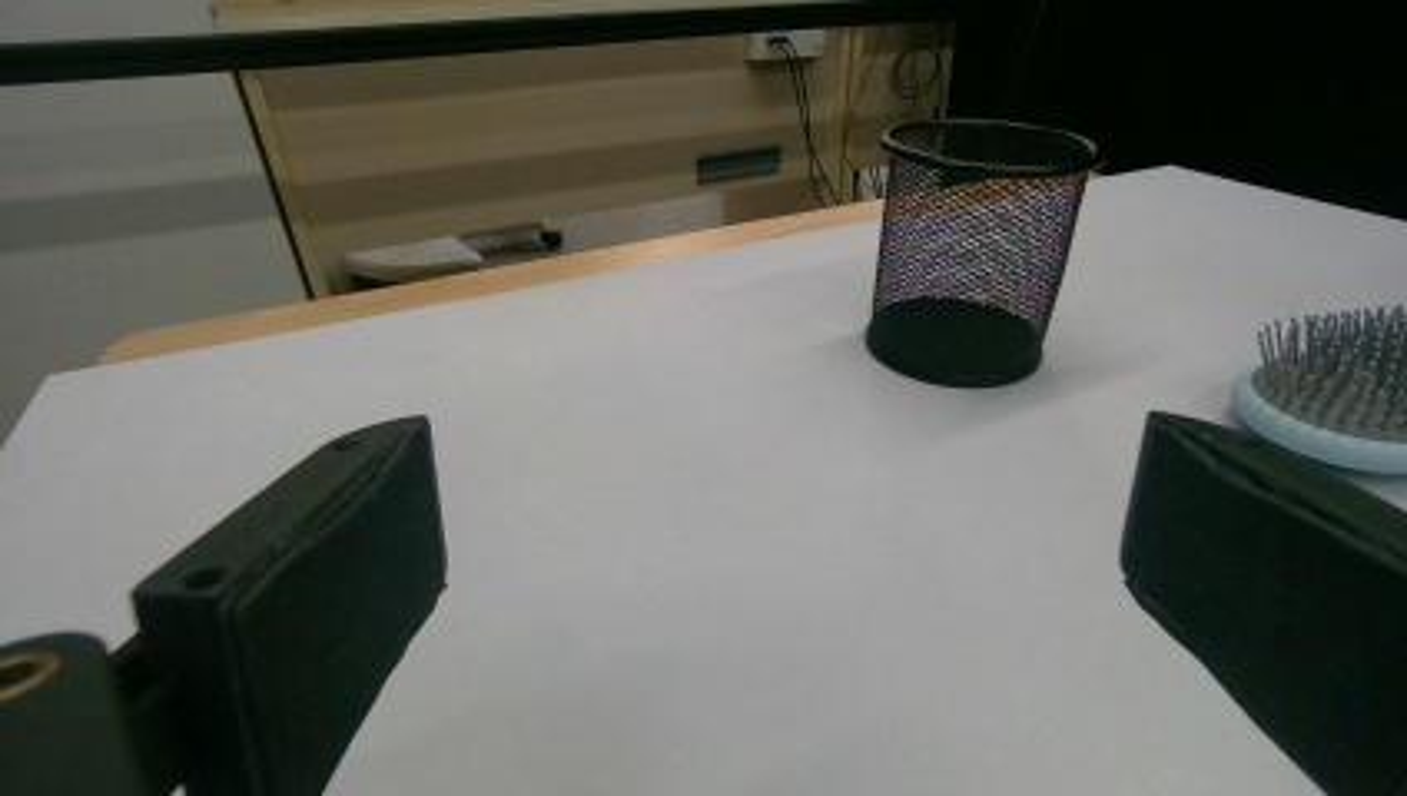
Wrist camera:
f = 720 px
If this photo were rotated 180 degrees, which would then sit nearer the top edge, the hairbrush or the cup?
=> The hairbrush
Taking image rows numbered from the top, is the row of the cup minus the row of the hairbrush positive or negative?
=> Negative
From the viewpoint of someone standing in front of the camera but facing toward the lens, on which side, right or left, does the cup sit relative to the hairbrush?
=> Right
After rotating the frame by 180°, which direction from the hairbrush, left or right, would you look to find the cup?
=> Right
